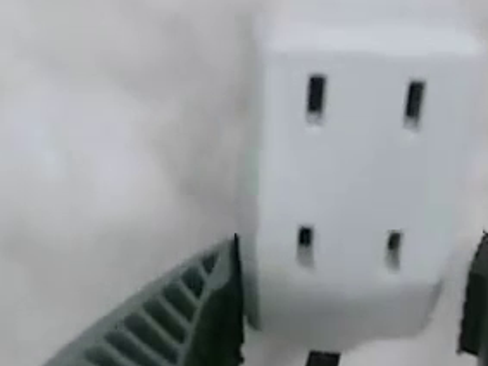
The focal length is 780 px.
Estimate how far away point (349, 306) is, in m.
0.107
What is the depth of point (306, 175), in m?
0.100
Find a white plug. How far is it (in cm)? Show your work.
Pixel: (364, 104)
Endpoints: (250, 155), (466, 173)
Apparent size = √((466 − 250)² + (173 − 155)²) = 217 px
Real size ≈ 2.8 cm
Depth = focal length × real size ÷ apparent size = 780 × 2.8 ÷ 217 = 10.1 cm
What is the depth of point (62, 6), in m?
0.115
